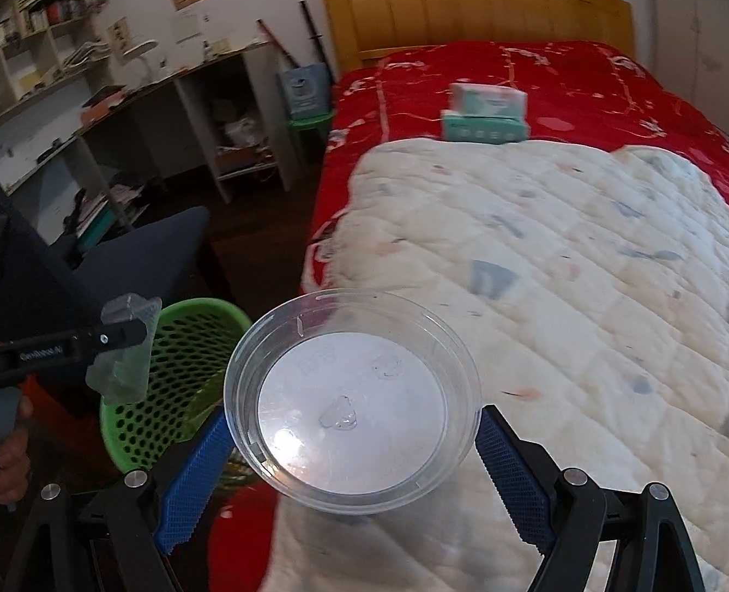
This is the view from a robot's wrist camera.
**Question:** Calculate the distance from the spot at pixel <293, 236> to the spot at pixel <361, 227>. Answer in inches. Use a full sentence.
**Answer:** As the crow flies, the spot at pixel <293, 236> to the spot at pixel <361, 227> is 39.9 inches.

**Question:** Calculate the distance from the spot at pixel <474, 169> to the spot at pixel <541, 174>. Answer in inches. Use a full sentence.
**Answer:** As the crow flies, the spot at pixel <474, 169> to the spot at pixel <541, 174> is 4.0 inches.

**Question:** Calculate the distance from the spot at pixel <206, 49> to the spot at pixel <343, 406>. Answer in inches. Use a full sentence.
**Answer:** As the crow flies, the spot at pixel <206, 49> to the spot at pixel <343, 406> is 81.0 inches.

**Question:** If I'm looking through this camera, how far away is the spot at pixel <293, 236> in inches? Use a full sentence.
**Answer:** The spot at pixel <293, 236> appears at a camera distance of 51.9 inches.

